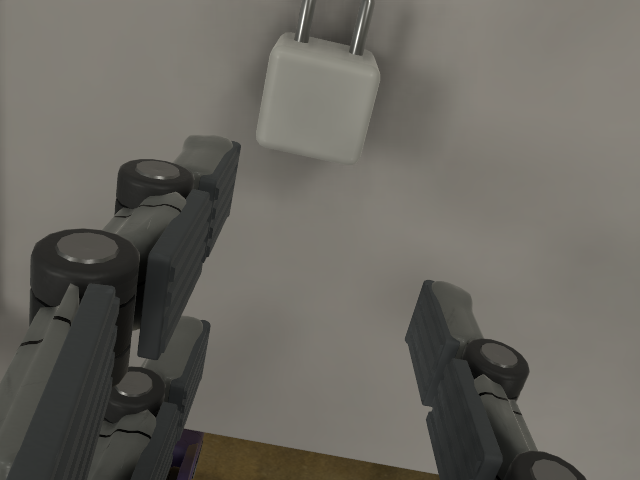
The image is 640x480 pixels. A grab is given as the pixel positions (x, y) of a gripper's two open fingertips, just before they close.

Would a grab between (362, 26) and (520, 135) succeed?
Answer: No

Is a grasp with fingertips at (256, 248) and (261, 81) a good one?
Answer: No

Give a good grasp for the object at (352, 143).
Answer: [[239, 72], [397, 105]]

